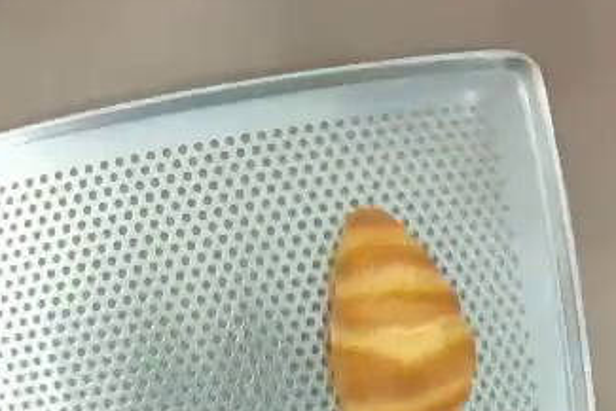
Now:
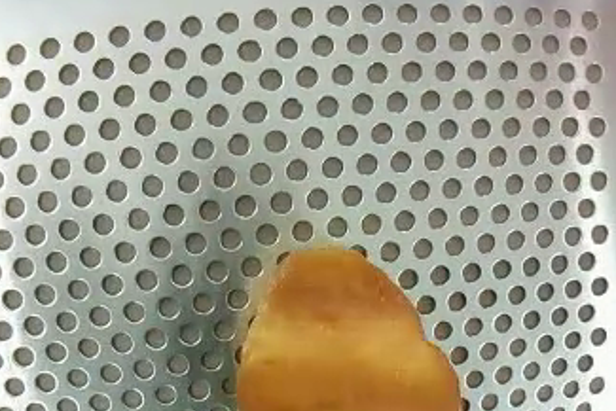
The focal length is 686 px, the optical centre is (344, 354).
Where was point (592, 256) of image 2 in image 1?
[504, 220]
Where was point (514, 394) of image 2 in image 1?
[475, 291]
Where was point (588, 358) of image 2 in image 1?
[511, 271]
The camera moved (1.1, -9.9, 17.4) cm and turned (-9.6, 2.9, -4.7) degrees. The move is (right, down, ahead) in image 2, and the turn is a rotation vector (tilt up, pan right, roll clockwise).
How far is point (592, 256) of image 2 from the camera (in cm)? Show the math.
Match in image 1: (504, 220)
Lens distortion: too large to triangulate
Estimated depth ≈ 17.1 cm
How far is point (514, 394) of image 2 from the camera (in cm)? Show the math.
Match in image 1: (475, 291)
Lens distortion: small
With the camera's turn undone = (475, 291) rotated by (9.6, -2.9, 4.7) degrees = (452, 183)
Disparity in y = 183 - 394 = -211 px
Pixels from centre = 183 - 354 = -171 px
Depth = (focal length × move down - pixels from centre × move ahead) / disparity = (686 × (-9.9) - (-171) × 17.4) / (-211) = (-6791.4 - (-2975.4)) / (-211) = -3816 / (-211) = 18.1 cm
